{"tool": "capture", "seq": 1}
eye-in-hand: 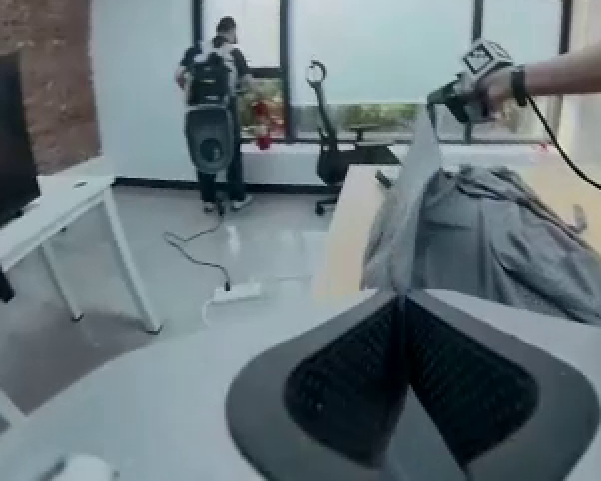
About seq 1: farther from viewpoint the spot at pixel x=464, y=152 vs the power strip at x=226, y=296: the spot at pixel x=464, y=152
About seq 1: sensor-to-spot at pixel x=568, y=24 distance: 1.38 m
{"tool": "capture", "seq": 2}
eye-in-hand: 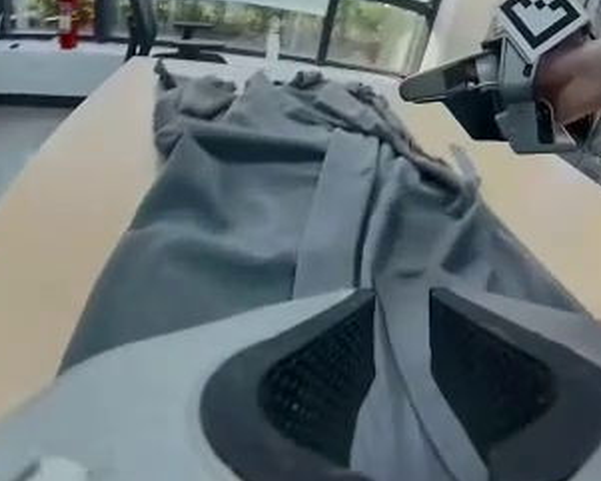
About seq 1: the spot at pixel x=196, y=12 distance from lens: 2.27 m
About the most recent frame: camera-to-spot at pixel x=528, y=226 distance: 0.35 m
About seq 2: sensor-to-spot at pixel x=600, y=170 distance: 1.17 m
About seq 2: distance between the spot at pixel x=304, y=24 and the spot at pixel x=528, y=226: 2.27 m
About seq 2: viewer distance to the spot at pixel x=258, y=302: 0.24 m
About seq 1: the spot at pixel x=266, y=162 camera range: 2.62 m
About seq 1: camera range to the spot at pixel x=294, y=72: 2.41 m
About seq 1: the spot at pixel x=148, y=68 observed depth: 2.44 m
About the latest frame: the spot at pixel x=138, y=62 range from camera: 0.59 m
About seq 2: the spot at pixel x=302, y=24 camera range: 1.91 m
